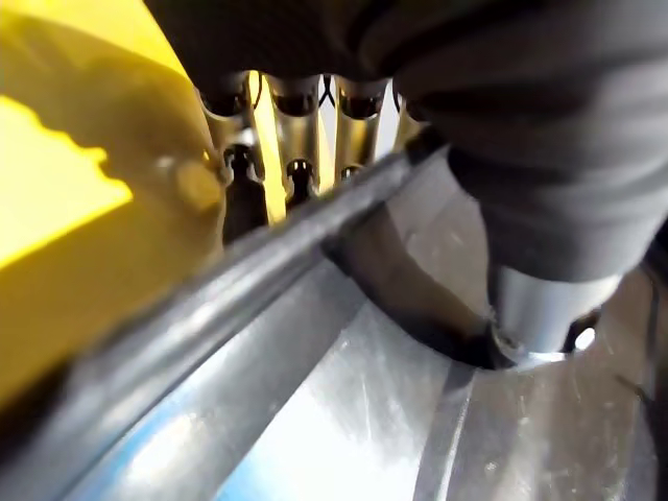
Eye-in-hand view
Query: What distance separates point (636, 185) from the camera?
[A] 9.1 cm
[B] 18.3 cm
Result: A
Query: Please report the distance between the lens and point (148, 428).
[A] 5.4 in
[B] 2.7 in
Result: B
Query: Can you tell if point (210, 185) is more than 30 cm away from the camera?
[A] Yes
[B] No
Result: B
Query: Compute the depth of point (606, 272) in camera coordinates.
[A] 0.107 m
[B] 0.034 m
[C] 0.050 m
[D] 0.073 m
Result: A
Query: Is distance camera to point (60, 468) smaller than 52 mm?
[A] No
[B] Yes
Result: A
